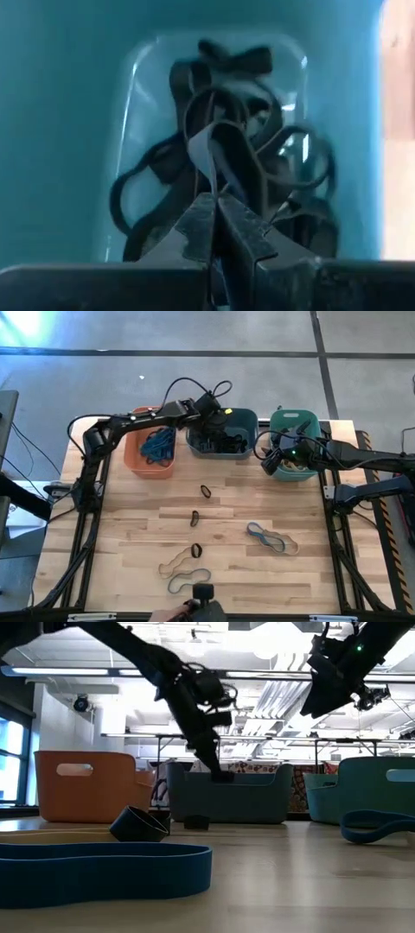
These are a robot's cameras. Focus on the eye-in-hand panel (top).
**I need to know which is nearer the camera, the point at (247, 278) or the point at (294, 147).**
The point at (247, 278).

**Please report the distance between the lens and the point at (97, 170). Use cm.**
Around 20.8cm.

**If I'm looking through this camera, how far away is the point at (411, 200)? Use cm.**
Around 19.2cm.

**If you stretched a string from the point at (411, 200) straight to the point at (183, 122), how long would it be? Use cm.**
Around 16.2cm.

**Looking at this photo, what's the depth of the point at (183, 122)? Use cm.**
Around 19.9cm.

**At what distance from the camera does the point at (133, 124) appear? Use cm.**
Around 22.3cm.

